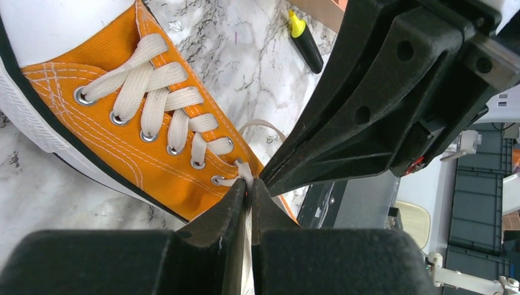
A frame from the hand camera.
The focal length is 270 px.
Starting at the yellow cap @ (297, 23) in the picture, which direction, left or right, leads horizontally to the shoe? left
Tearing strips off a print of this image starting at its bottom, which of the shoe or the yellow cap @ (297, 23) is torn away first? the shoe
If the gripper's lateral error is its position minus the shoe's, with rightward positive in the camera view, is that error positive or negative? positive
From the camera's view, which way would the yellow cap @ (297, 23) have to be slid to move it toward the gripper, right or left? left
If the two objects were slid sideways until they lined up along the camera's line of sight, which would be blocked from view, the shoe or the yellow cap @ (297, 23)? the yellow cap
